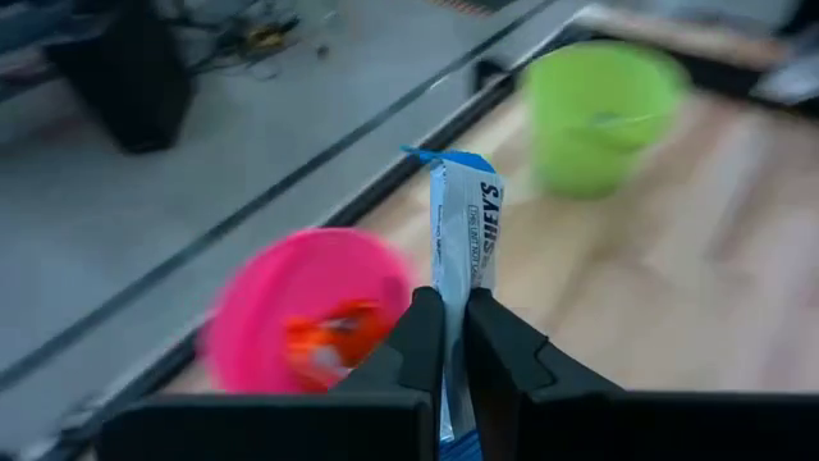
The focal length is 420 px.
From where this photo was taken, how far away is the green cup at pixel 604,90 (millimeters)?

479

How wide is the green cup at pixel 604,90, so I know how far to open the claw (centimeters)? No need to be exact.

13

